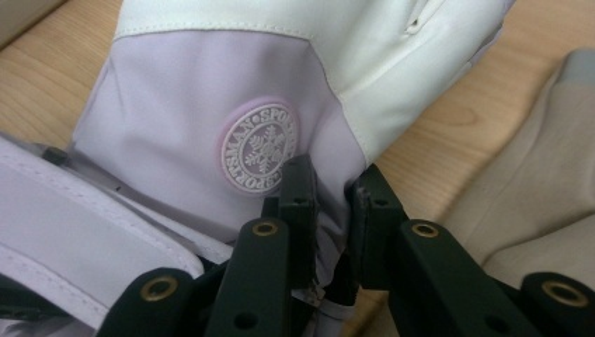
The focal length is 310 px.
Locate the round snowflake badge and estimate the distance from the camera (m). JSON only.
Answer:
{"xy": [258, 149], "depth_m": 0.085}

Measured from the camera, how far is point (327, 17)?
0.254 feet

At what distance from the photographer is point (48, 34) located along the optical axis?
8.11 inches

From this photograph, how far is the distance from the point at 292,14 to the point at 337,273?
0.07 meters

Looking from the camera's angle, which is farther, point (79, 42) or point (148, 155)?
point (79, 42)

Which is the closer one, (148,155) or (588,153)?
(148,155)

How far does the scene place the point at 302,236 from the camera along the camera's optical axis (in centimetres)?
7.5

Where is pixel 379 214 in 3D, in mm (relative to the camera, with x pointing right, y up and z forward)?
(20, -11, 75)

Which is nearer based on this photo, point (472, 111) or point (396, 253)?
point (396, 253)

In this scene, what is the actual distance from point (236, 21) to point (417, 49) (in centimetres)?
4.8

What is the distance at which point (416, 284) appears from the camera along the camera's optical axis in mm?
62

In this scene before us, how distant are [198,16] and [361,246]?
2.75 inches

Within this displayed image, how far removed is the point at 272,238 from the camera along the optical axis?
0.217 feet

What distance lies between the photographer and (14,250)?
0.07 metres

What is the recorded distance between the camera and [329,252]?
0.294 ft

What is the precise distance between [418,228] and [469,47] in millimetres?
51

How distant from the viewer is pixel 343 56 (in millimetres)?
84

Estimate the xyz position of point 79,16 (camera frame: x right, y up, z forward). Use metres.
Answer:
(-0.151, 0.106, 0.210)
